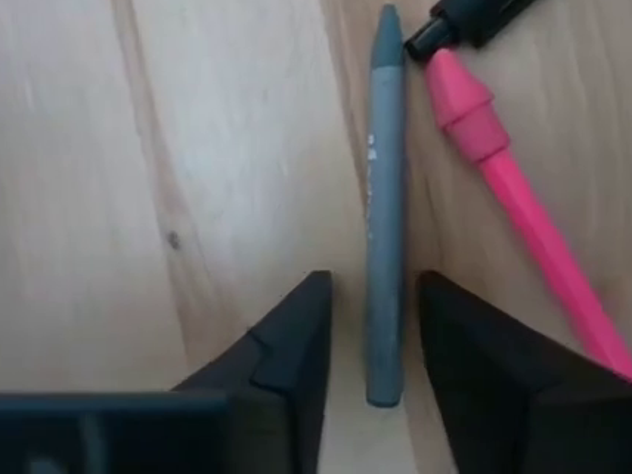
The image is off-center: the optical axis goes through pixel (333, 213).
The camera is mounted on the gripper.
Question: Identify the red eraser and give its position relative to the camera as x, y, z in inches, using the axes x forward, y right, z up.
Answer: (3.5, 1.0, 0.9)

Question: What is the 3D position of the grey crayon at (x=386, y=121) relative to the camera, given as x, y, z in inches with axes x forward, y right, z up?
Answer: (3.6, 0.4, 0.7)

